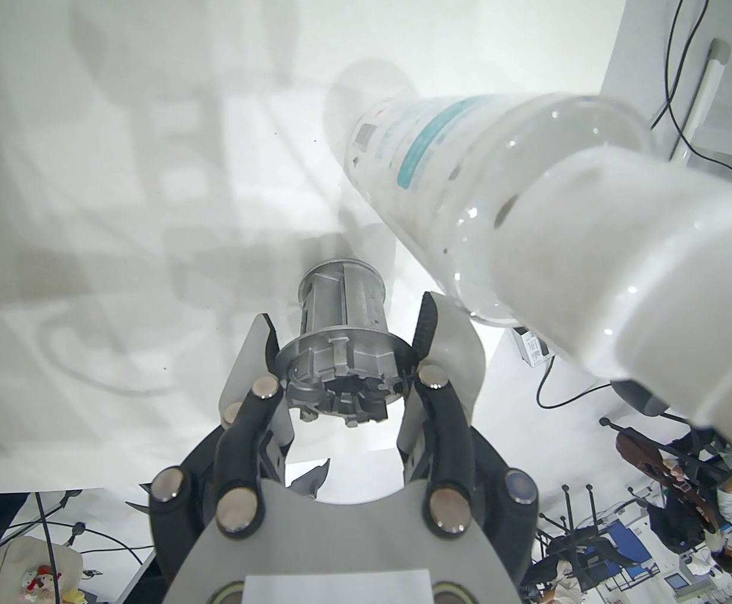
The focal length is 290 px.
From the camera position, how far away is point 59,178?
103 mm

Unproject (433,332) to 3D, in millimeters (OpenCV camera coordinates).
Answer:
(22, 10, 94)

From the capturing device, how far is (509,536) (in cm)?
6.0

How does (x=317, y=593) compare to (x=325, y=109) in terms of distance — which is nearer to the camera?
(x=317, y=593)

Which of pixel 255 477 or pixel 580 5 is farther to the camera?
pixel 580 5

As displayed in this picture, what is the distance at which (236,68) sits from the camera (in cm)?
9.8

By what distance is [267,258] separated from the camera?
143 millimetres

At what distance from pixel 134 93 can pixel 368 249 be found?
0.374 ft

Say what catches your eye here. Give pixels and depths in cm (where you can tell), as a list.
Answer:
- clear white-capped bottle (460, 185)
- grey metal cylinder (341, 339): 9.2 cm

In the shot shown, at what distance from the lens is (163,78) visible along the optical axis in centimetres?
9.5

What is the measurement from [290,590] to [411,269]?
0.464ft

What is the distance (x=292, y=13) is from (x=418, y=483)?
14.8cm

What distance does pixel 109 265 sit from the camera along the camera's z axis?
12.7 centimetres

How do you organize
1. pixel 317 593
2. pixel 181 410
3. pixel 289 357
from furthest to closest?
pixel 181 410 > pixel 289 357 > pixel 317 593

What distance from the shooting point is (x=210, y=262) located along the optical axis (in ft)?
0.453

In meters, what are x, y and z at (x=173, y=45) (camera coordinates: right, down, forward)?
(-0.067, -0.089, 0.090)

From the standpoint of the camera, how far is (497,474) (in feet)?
0.223

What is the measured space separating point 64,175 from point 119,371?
0.365 ft
